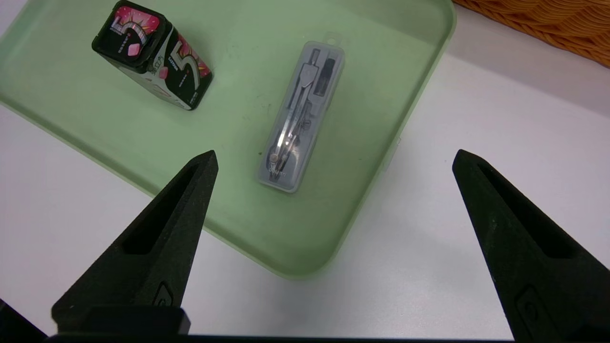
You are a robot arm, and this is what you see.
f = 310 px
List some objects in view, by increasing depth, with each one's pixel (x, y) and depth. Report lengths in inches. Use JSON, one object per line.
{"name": "black gum container", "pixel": [138, 40], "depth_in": 7.8}
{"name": "clear plastic compass case", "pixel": [312, 85], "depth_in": 9.9}
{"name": "green tray", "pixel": [51, 75], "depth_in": 11.8}

